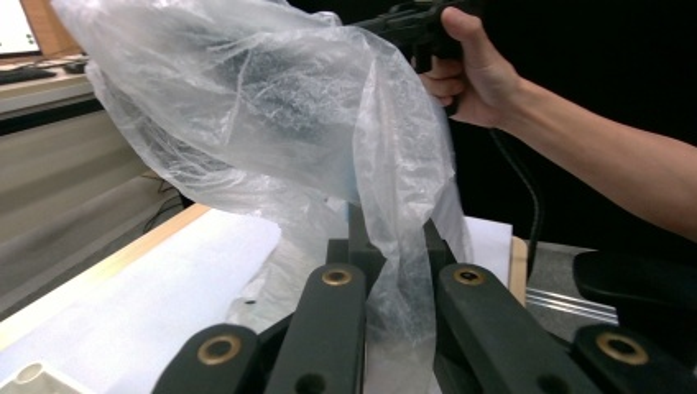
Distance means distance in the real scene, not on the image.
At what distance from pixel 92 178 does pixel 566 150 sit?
68.96 inches

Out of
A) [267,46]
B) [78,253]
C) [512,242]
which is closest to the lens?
[267,46]

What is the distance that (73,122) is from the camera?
54.82 inches

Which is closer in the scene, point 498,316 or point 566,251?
point 498,316

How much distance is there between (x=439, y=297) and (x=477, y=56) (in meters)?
0.29

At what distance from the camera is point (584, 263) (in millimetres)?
456

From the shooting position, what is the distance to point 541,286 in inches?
56.23

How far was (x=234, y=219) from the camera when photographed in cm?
61.3

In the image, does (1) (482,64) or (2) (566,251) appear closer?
(1) (482,64)

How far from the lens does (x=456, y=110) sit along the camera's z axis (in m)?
0.36

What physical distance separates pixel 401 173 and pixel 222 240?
1.688ft

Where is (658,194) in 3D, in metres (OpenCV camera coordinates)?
(0.309, -0.003, 0.353)

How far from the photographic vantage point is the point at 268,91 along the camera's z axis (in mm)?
111

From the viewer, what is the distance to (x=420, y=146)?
102 mm

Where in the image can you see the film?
[249,107]

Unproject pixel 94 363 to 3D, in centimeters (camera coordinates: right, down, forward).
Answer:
(-26.8, 17.5, 37.2)

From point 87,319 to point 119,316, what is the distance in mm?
34

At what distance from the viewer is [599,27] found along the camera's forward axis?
685mm
